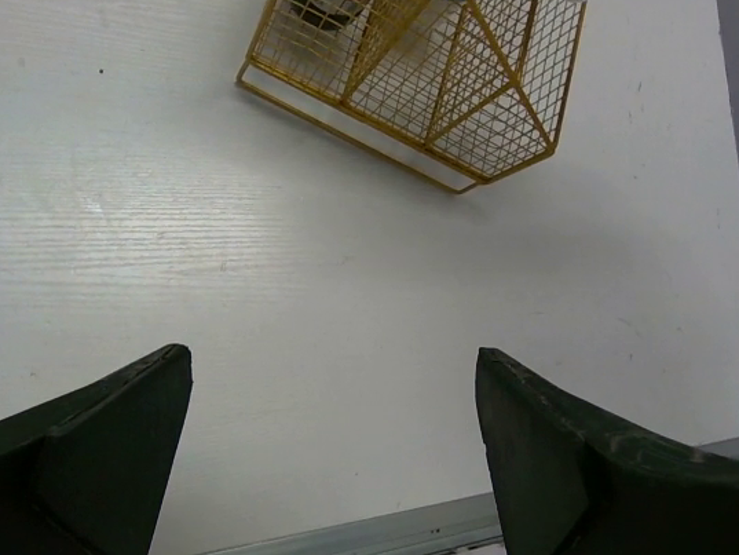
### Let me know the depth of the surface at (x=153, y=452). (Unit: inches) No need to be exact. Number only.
5

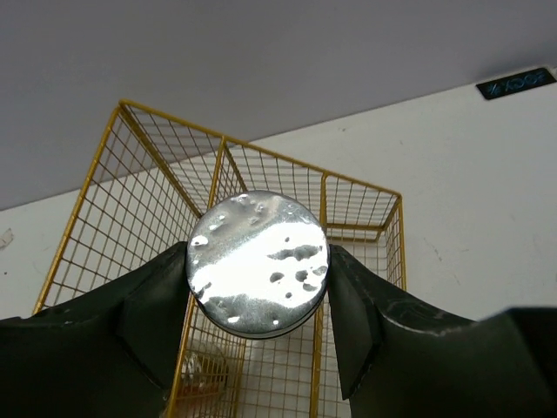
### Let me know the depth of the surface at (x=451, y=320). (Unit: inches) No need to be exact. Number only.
3

